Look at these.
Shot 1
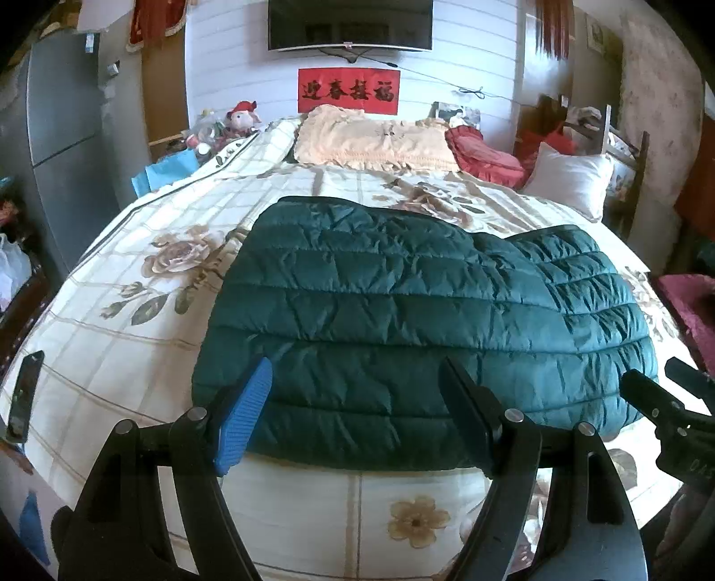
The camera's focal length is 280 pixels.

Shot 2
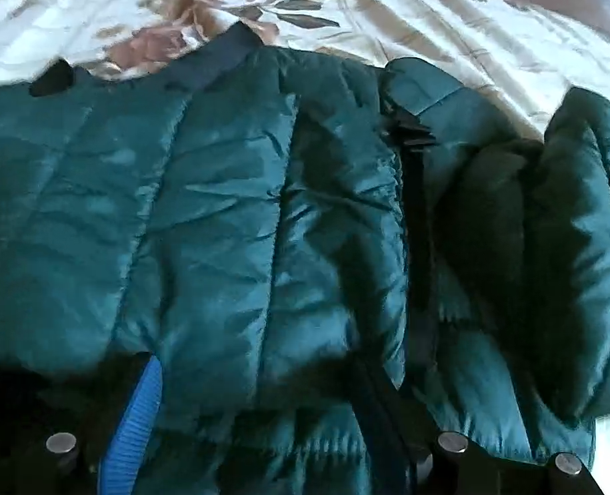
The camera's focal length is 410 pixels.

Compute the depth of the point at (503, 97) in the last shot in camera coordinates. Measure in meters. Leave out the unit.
0.260
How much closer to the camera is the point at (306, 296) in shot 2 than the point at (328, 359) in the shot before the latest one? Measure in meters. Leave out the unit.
0.044
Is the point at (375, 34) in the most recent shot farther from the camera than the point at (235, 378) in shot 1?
yep
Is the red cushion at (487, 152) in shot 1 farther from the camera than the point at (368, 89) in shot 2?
yep
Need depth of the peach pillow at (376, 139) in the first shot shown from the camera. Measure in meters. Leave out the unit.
0.978
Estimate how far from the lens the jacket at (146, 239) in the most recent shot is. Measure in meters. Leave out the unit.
0.135
